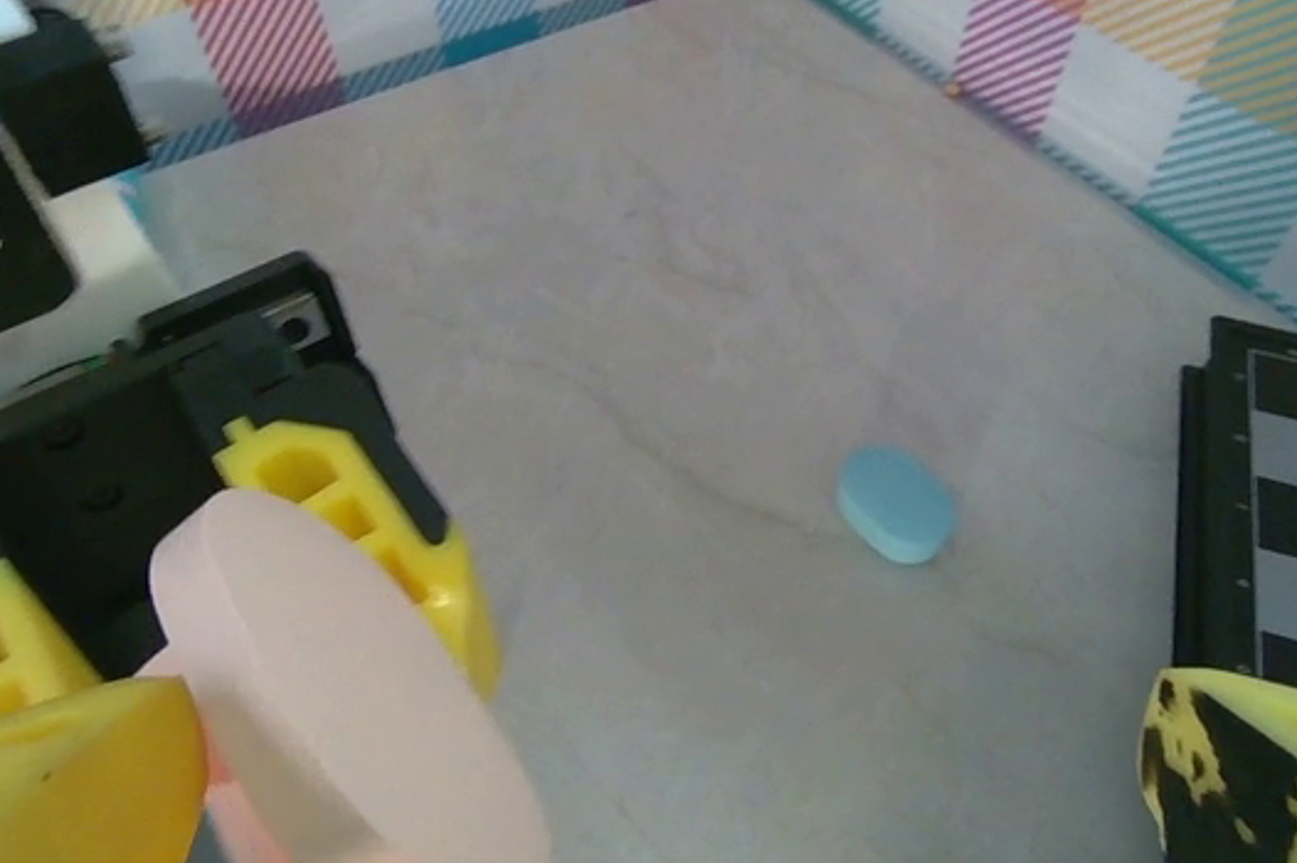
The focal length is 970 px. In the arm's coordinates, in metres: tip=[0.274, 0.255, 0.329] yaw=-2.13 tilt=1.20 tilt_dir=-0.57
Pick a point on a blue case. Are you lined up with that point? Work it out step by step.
Blue case: pixel (896, 504)
Spot straight below the gripper: below the image
Gap right in the image ~ 0.113 m
Gap up in the image ~ 0.218 m
Image right, in the arm's axes = (cos(yaw), sin(yaw)) = (cos(-2.13), sin(-2.13)) = (-0.531, -0.848)
Image up, in the arm's axes = (-sin(yaw), cos(yaw)) = (0.848, -0.531)
Move = gap right * image right + gap up * image up = 0.113 * (-0.531, -0.848) + 0.218 * (0.848, -0.531) = (0.125, -0.212) m
New position = tip + move = (0.274, 0.255) + (0.125, -0.212) = (0.399, 0.043) m
Length of the move = sqrt(0.125**2 + (-0.212)**2) = 0.246 m
Lined up (within 0.02 m)? 0.246 >= 0.02, so no
